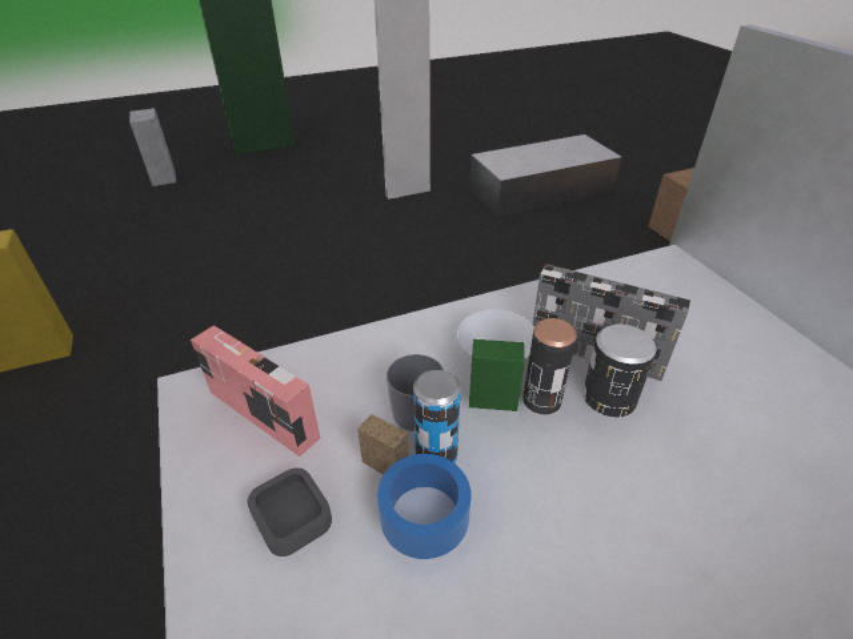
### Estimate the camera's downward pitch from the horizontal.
40°

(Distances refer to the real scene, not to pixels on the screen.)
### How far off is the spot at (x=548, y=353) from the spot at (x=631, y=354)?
10.4 centimeters

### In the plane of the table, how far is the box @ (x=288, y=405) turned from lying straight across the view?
37°

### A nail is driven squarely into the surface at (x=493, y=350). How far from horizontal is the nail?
90°

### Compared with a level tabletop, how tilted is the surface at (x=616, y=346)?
1°

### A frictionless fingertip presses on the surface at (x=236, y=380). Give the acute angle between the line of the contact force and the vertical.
89°

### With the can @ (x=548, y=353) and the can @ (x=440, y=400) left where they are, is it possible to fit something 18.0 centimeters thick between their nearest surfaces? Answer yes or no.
no

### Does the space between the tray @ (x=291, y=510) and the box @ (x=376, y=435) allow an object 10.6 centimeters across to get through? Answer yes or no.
no

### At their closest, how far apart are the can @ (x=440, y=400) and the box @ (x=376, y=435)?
1.1 centimeters

